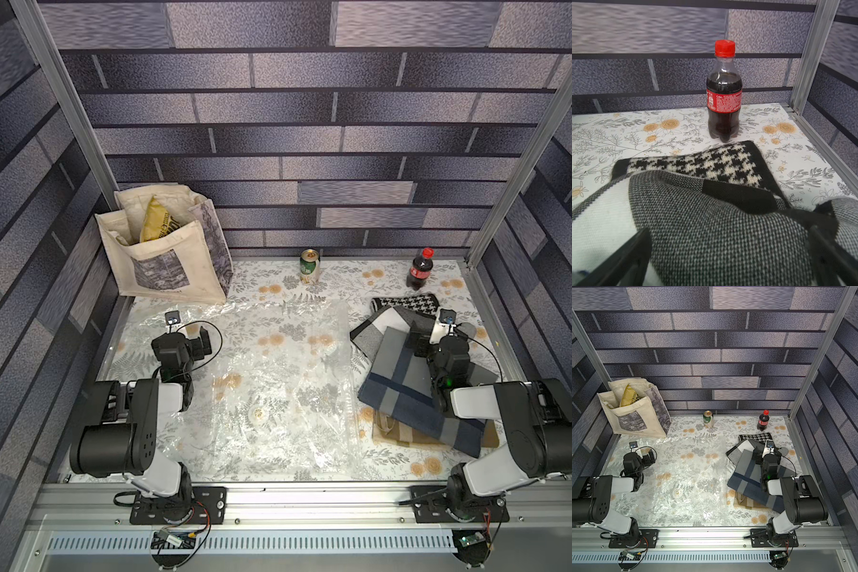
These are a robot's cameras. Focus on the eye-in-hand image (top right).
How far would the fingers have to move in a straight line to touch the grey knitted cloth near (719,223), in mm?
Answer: 15 millimeters.
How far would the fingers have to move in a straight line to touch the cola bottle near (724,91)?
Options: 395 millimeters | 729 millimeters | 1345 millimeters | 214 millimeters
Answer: 214 millimeters
